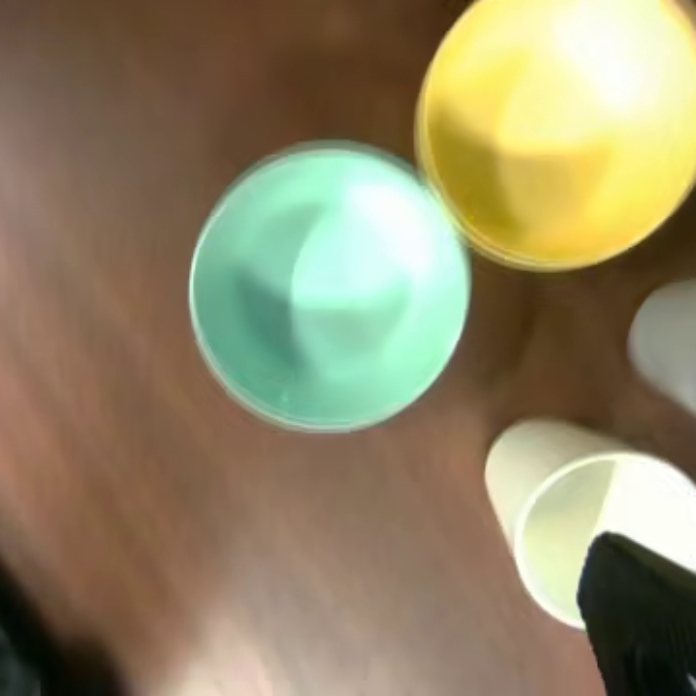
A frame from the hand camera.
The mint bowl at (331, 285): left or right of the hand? right
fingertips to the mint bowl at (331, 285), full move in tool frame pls 21 millimeters right, 38 millimeters down, 228 millimeters forward
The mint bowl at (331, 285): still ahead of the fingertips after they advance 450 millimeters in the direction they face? no
